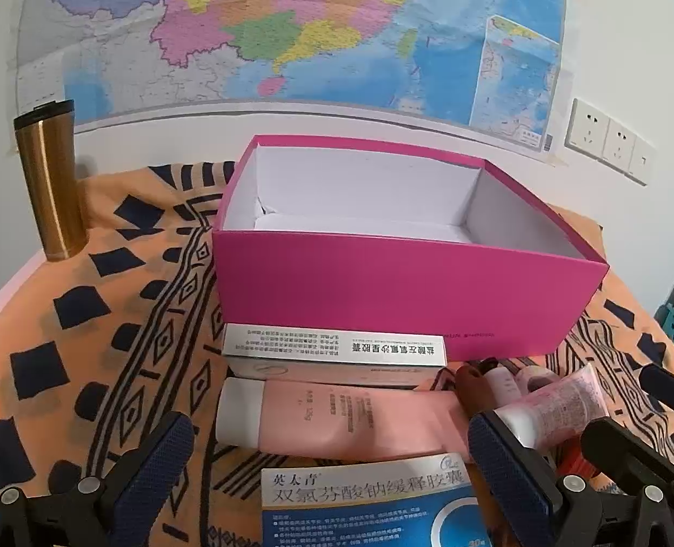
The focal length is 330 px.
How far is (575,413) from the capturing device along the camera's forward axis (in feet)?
0.541

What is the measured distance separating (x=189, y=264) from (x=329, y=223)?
0.180m

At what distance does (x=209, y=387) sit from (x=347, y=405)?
100 millimetres

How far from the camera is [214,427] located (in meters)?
0.186

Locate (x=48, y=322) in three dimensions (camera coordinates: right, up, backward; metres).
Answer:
(-0.283, -0.036, -0.234)

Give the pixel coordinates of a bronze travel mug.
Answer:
(52, 181)

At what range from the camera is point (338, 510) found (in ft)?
0.417

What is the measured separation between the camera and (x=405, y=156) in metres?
0.392

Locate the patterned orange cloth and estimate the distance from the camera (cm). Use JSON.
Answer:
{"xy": [59, 327], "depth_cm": 23.1}

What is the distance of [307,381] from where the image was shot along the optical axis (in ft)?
0.618

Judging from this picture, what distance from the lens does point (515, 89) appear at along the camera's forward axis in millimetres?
386

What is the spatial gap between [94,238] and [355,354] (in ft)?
1.314

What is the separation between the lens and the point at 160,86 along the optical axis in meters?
0.386

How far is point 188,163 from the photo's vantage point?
445 mm

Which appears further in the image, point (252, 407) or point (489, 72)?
point (489, 72)

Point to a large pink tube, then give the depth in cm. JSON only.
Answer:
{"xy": [346, 418], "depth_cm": 17.6}

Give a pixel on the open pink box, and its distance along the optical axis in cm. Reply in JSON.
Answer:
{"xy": [406, 289], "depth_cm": 21.0}

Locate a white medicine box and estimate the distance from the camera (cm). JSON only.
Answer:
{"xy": [335, 353], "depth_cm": 17.1}

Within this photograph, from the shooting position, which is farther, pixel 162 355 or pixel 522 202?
pixel 522 202

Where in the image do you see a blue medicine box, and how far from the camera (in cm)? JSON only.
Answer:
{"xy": [374, 520], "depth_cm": 12.3}

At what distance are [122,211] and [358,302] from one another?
1.308ft

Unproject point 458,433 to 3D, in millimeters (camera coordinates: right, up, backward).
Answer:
(76, -98, -180)

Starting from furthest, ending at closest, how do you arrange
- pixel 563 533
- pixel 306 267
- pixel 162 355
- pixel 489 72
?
1. pixel 489 72
2. pixel 162 355
3. pixel 306 267
4. pixel 563 533
